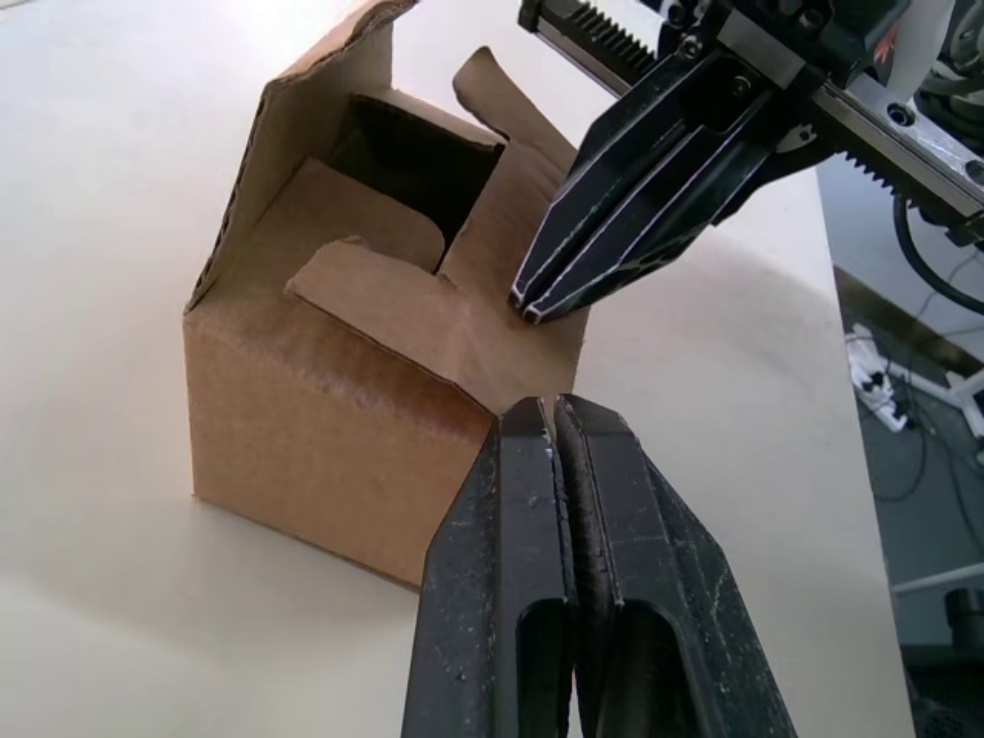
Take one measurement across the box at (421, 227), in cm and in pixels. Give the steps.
True size ≈ 12.9 cm
Edges: (310, 541), (484, 50)
Size in the image = √((484 − 310)² + (541 − 50)²) = 521 px
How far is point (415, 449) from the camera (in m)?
0.109
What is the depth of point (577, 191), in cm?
11.9
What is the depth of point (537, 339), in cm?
11.6
